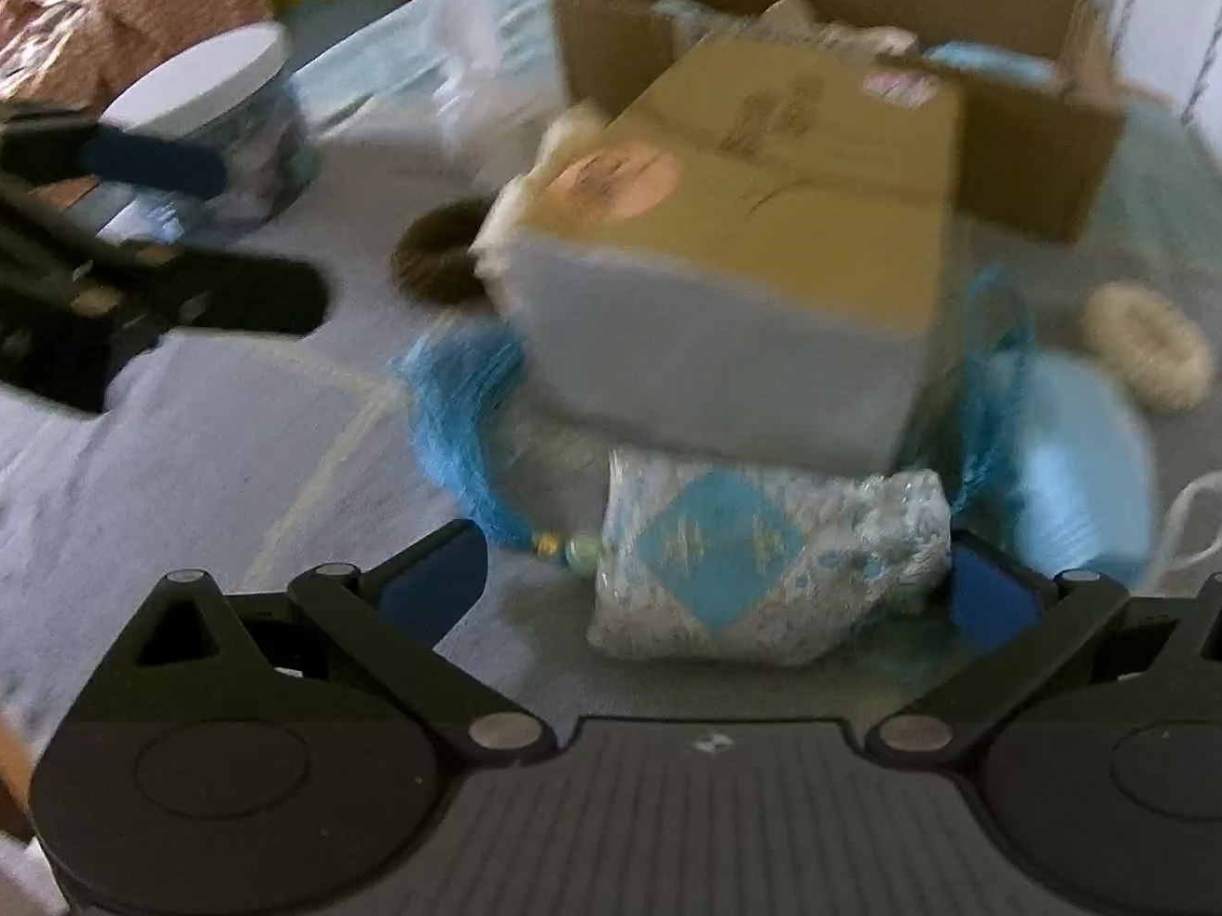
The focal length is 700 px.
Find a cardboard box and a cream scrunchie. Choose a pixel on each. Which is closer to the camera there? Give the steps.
Cardboard box: pixel (718, 283), depth ≈ 13.6 cm
Cream scrunchie: pixel (1137, 330), depth ≈ 17.6 cm
Compare the depths: 13.6 < 17.6
Closer to the camera: cardboard box
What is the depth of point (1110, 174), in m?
0.276
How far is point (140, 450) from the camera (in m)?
0.171
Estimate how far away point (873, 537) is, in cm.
12.2
